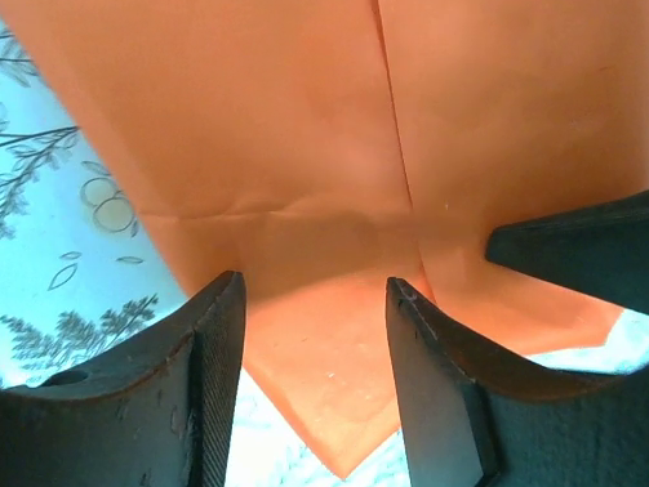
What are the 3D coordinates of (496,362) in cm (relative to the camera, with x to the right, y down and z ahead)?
(2.8, 1.9, 8.3)

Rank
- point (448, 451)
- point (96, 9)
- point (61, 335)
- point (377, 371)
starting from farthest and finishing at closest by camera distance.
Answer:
point (377, 371)
point (61, 335)
point (96, 9)
point (448, 451)

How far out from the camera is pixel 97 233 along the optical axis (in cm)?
13.7

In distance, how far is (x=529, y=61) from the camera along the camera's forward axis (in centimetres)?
15.3

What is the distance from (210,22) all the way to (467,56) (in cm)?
7.4

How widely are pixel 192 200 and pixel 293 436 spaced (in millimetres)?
97

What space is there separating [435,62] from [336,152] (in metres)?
0.039

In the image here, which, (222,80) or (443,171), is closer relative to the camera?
(222,80)

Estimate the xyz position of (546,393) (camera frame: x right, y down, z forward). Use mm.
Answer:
(28, 19, 65)

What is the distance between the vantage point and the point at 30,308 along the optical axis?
13.6cm

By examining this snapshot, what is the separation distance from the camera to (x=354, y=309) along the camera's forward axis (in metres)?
0.172

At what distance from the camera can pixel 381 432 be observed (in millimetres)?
197

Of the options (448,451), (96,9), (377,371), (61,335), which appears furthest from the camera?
(377,371)

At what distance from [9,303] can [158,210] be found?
4.6 cm

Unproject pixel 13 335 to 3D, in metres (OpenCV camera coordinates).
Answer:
(-0.085, 0.025, 0.136)

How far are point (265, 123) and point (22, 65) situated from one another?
2.43 inches

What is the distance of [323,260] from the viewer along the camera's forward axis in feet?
0.529

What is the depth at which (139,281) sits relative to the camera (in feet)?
0.480

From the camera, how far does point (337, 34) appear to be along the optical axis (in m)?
0.137

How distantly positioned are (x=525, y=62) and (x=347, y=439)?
145mm

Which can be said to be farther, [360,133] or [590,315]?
[590,315]

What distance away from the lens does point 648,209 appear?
0.423 feet

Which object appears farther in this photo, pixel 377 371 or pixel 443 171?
pixel 377 371
